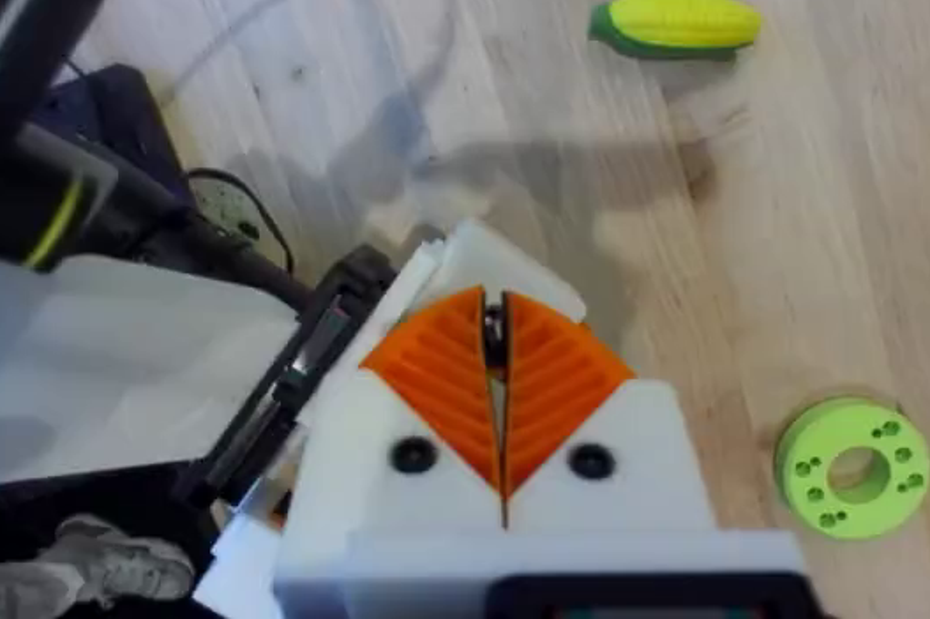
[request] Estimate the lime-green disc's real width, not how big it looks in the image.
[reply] Best guess: 90 millimeters.
